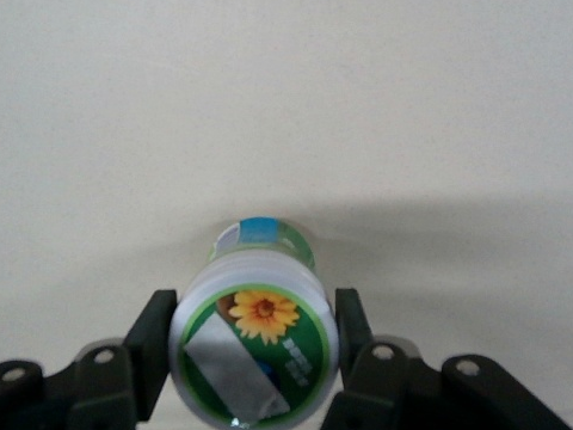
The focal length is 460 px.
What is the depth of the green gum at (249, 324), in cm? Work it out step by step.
Real size ~ 5.2 cm
Opposite edges: (188, 288), (334, 375)
Size in pixels = sqrt((334 - 188)**2 + (375 - 288)**2) = 170 px
Depth = focal length * real size / size in pixels = 460 * 5.2 / 170 = 14.1 cm
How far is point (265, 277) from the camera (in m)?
0.141
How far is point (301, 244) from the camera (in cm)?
20.8
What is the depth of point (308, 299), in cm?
14.0
